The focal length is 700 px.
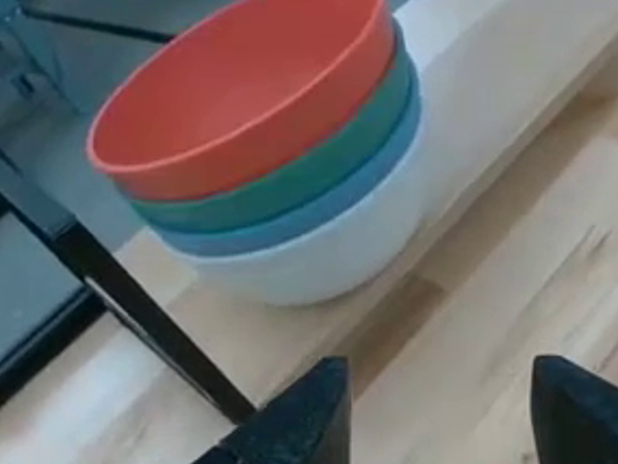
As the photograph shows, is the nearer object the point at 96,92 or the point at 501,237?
the point at 501,237

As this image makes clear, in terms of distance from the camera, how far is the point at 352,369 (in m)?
0.395

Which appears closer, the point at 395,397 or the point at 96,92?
the point at 395,397

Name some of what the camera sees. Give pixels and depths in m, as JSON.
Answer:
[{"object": "red bowl", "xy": [246, 68], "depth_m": 0.419}]

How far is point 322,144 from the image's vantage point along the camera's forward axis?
304 mm

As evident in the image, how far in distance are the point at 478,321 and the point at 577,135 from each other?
0.160 meters

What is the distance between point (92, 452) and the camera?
43.6cm

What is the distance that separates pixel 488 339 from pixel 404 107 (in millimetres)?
133

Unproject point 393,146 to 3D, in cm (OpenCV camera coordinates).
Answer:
(4.0, -4.0, 32.9)

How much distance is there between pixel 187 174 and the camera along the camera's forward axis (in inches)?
11.96

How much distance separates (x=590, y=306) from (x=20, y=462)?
1.188 ft

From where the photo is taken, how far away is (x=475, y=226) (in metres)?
0.434

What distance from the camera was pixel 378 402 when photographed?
1.225 ft

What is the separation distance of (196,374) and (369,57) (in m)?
0.158

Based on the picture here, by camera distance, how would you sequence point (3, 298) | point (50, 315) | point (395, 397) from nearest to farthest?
point (395, 397), point (50, 315), point (3, 298)

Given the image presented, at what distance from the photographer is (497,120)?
1.397 ft

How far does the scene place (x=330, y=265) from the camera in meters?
0.346

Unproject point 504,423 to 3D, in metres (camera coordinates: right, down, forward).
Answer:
(0.096, 0.094, 0.332)
